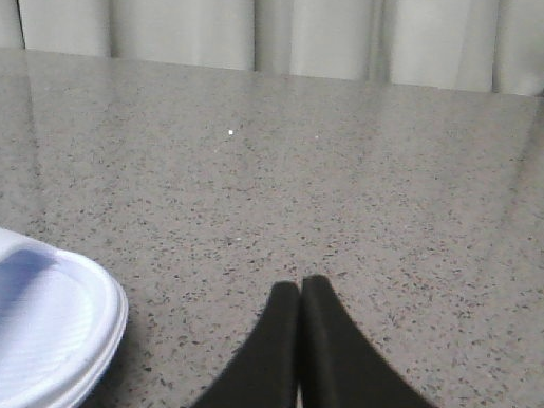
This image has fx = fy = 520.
What's the depth of the surface at (278, 243) in this frame?

0.291 m, roughly.

Of the two, the surface at (257, 193) and the surface at (467, 13), which is closest to the camera?

The surface at (257, 193) is the nearer one.

Judging from the image, how far is the surface at (278, 243) from the surface at (467, 13)?

~0.428 m

Tell me how far into the scene the surface at (331, 275) sits, measured from the camera.

Around 0.267 m.

